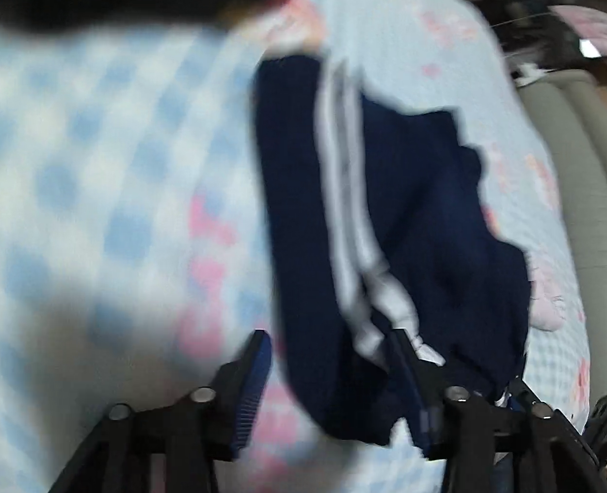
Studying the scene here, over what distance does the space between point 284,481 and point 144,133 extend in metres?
0.14

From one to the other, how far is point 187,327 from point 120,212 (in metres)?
0.04

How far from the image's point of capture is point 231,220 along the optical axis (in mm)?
105

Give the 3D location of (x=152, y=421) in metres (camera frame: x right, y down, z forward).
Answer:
(-0.043, 0.048, 0.065)

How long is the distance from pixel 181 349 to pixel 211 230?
0.04 meters

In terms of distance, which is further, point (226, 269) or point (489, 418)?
point (226, 269)

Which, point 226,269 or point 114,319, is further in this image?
point 226,269

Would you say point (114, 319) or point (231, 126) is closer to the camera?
point (114, 319)

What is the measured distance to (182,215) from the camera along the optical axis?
0.09 m

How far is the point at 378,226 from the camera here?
148 mm

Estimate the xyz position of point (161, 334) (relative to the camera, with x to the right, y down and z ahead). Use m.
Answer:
(-0.045, 0.027, 0.083)

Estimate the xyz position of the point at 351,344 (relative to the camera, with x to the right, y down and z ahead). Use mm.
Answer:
(20, 42, 122)

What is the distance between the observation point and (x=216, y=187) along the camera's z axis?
0.339 feet

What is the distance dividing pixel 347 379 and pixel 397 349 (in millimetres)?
33

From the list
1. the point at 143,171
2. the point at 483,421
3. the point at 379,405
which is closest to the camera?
the point at 483,421

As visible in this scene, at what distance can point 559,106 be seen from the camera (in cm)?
82.9

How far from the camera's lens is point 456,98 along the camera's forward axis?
0.32 m

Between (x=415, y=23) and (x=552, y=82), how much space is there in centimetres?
123.6

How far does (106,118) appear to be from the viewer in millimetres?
78

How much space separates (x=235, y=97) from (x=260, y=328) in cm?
9.3

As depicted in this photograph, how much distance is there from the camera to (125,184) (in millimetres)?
82

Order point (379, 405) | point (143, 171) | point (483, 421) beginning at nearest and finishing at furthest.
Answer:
point (483, 421), point (143, 171), point (379, 405)

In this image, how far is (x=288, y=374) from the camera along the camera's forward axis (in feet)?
0.35
